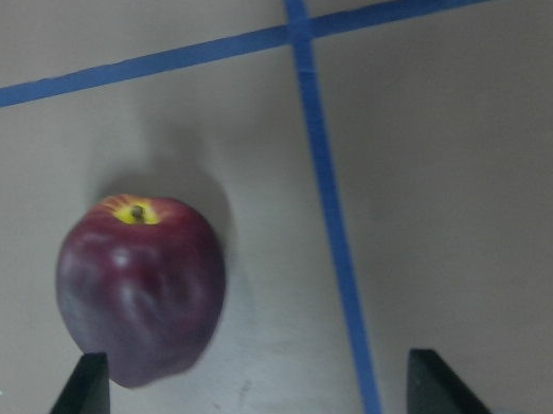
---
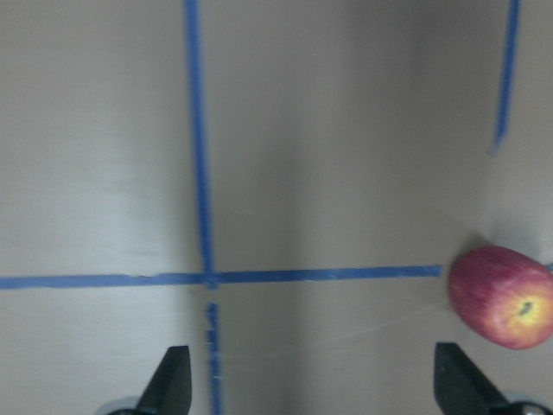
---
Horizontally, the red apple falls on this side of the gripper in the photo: right
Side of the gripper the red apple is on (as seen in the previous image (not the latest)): left
